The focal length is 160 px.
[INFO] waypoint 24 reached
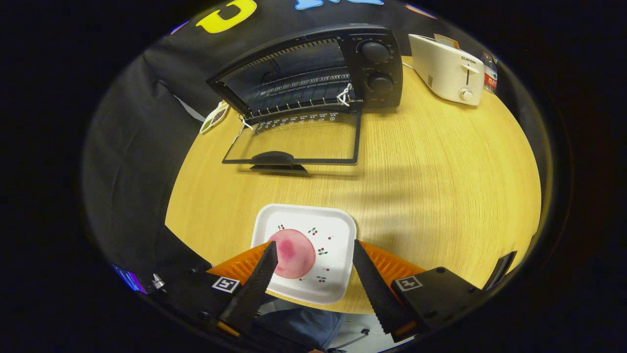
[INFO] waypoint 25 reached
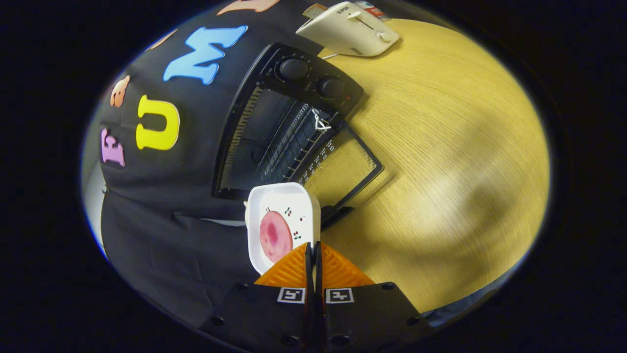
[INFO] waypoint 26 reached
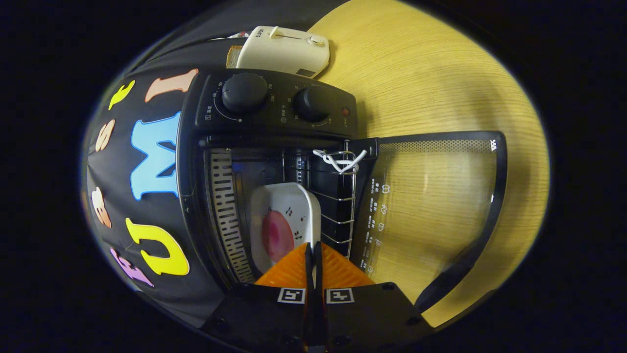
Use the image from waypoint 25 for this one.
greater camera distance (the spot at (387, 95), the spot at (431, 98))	the spot at (387, 95)
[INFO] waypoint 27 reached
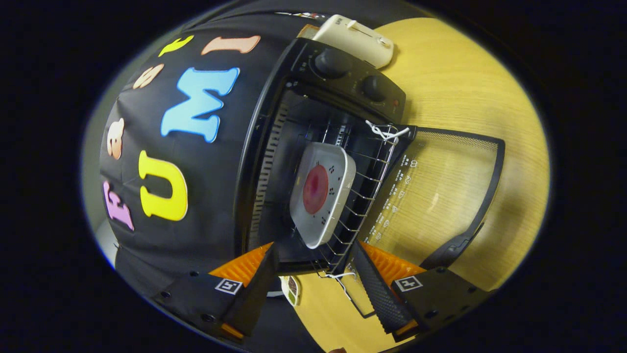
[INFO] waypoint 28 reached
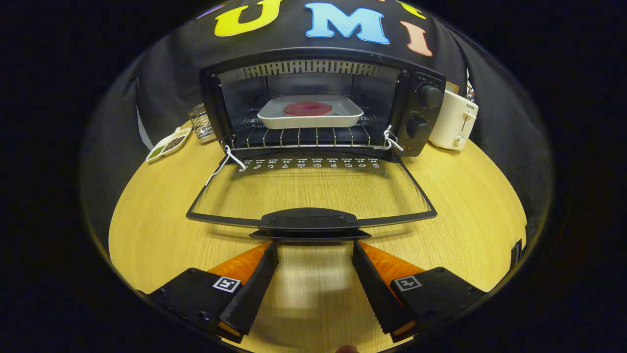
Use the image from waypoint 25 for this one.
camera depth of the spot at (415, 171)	158 millimeters
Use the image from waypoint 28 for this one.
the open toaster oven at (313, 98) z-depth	263 millimeters
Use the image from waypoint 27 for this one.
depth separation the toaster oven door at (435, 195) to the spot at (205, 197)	376 millimeters
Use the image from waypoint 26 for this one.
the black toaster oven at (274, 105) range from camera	112 millimeters
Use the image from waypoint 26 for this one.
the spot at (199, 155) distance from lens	100 millimeters
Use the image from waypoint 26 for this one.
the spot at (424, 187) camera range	113 millimeters
